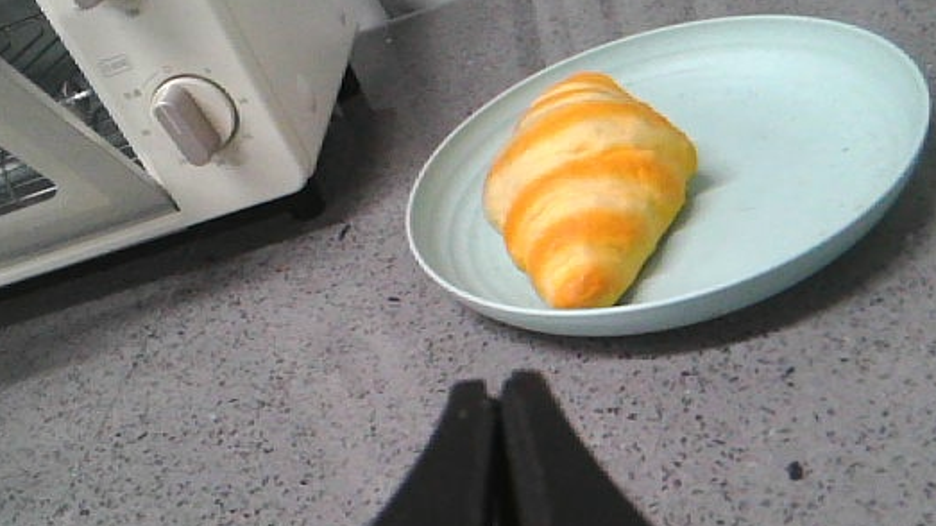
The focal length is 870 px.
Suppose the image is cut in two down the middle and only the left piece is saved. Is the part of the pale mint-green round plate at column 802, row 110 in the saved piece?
no
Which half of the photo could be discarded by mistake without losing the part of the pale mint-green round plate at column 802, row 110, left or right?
left
